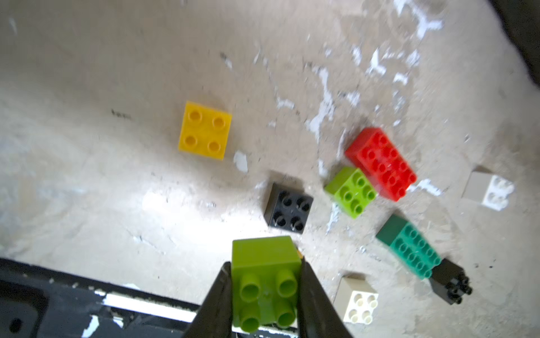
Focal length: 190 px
[INFO] range the dark green brick at column 409, row 246 to the cream brick at column 356, row 302: 2.9 inches
[INFO] distant one of the table at column 102, row 72, the red brick at column 381, row 164: the red brick
[INFO] lens-to-black brick at column 287, row 208 distance: 6.1 inches
[INFO] estimated 3D distance, the yellow brick at column 205, row 129 to the point at column 315, row 263: 6.3 inches
[INFO] the red brick at column 381, row 164 to the black brick at column 287, row 208 straight line: 3.5 inches
[INFO] the dark green brick at column 409, row 246 depth estimate: 7.5 inches
